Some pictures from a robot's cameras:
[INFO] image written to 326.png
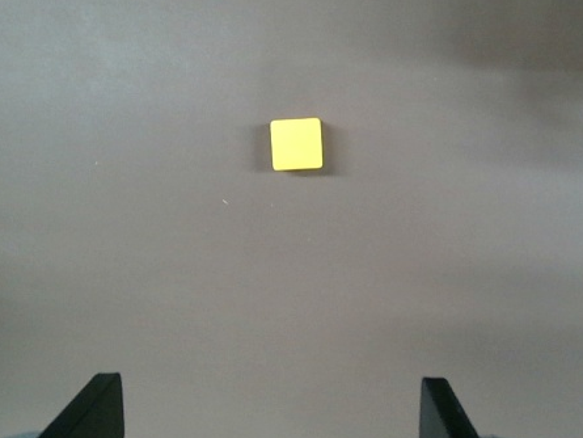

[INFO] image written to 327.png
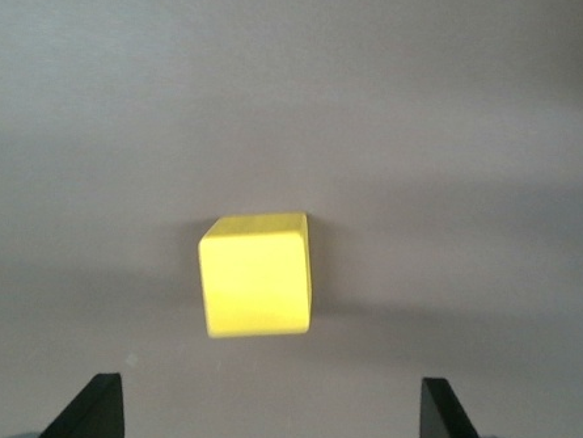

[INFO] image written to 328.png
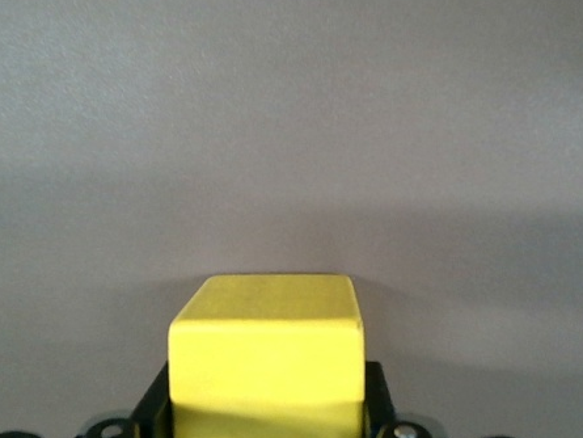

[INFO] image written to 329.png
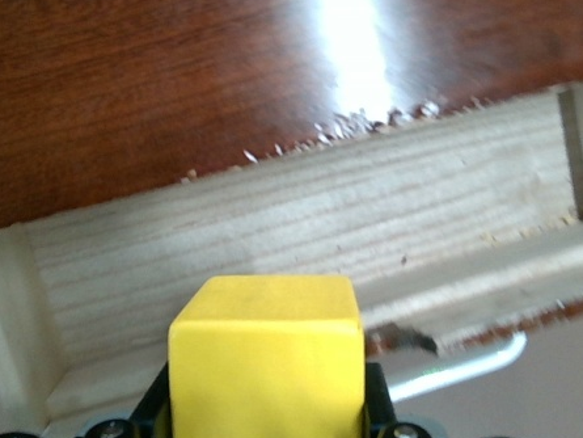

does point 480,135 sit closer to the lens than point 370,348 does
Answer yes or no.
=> no
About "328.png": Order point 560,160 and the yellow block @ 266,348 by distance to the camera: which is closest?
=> the yellow block @ 266,348
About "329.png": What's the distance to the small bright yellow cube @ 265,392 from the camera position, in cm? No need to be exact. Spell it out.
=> fourteen centimetres
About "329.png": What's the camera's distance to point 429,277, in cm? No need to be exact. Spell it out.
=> twenty-seven centimetres
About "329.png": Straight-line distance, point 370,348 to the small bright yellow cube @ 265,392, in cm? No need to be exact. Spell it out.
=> ten centimetres
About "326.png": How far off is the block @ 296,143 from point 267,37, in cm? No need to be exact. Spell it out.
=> thirteen centimetres
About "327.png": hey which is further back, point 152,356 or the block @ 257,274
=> point 152,356
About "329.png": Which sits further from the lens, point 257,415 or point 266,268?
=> point 266,268
